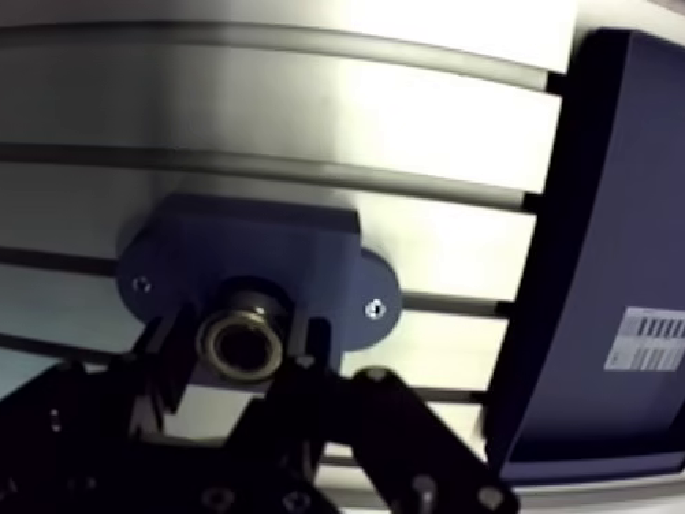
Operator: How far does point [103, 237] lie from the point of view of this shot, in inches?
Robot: It's about 8.1 in away.
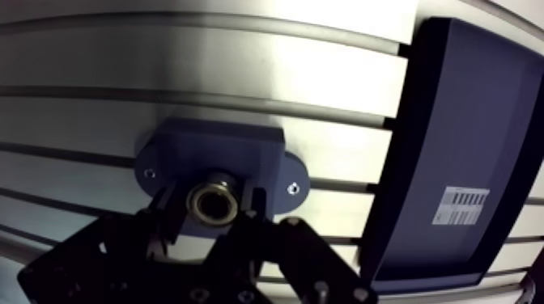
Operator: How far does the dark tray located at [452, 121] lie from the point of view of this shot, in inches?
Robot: It's about 7.4 in away.
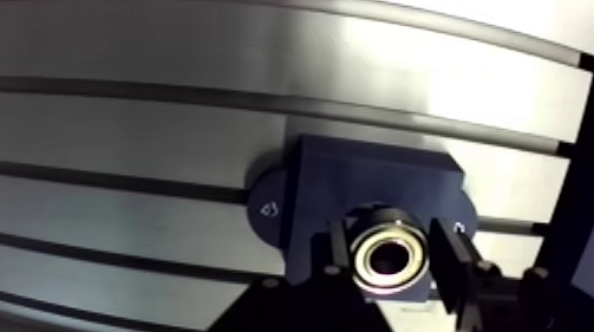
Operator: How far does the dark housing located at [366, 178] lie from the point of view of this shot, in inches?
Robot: It's about 7.7 in away.
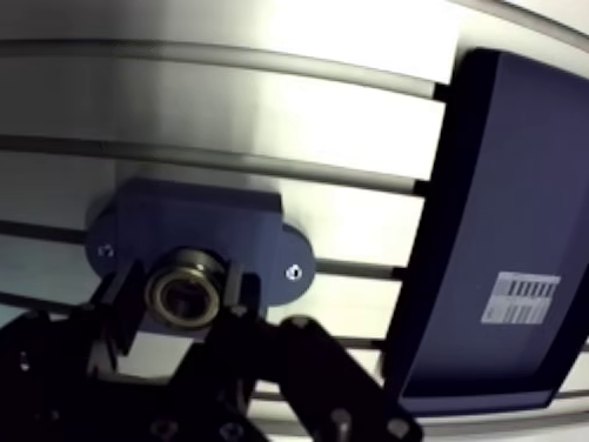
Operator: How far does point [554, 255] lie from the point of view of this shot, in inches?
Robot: It's about 9.4 in away.
